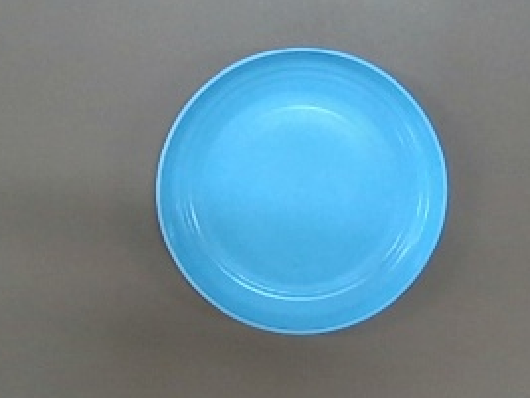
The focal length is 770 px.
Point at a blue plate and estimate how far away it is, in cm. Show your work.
Location: (301, 167)
Edges: (200, 292), (402, 90)
Span in the image = sqrt((402 - 200)^2 + (292 - 90)^2) = 286 px
Real span: about 19.5 cm
Distance from the camera = focal length * real span / span in the image = 770 * 19.5 / 286 = 52.5 cm
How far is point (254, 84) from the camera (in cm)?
51.8
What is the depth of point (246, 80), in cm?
51.5
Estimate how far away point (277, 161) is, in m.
0.53
